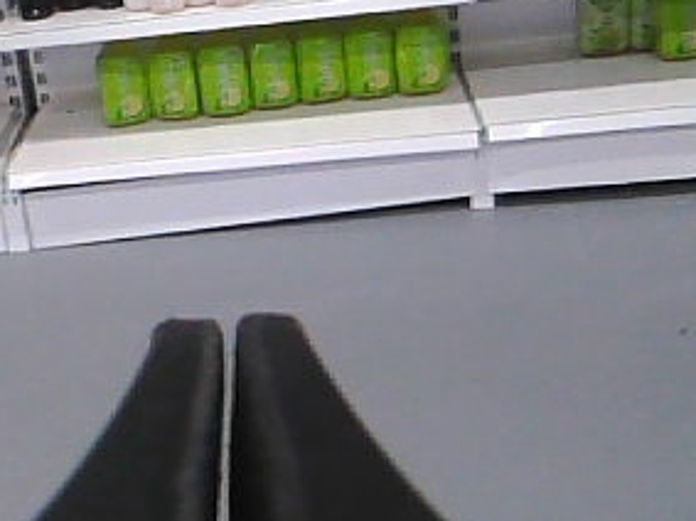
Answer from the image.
The distance from the camera to the point at <23, 433> is 178cm.
The camera is separated from the point at <166, 347> by 11cm.
Comparing how far the point at <185, 261> and the point at <173, 328> are from the camera, the nearer is the point at <173, 328>.
The image puts the point at <527, 40> at a depth of 253cm.
The point at <291, 99> and the point at <168, 224> are 36cm apart.
The point at <168, 224> has a depth from the camera of 228cm.
The distance from the camera to the point at <291, 99> is 239cm.
Going straight from the point at <527, 40> to the point at <173, 328> covers 249cm.
